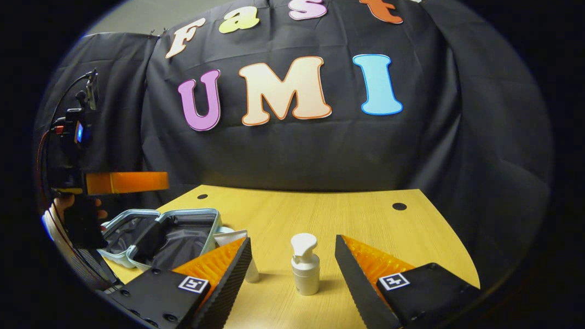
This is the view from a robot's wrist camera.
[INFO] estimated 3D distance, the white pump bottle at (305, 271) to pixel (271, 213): 422 mm
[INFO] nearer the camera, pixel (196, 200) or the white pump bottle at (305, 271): the white pump bottle at (305, 271)
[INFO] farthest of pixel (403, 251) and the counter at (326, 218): the counter at (326, 218)
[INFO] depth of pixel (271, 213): 631 mm
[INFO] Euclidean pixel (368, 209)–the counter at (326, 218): 162 mm
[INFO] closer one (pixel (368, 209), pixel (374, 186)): pixel (368, 209)
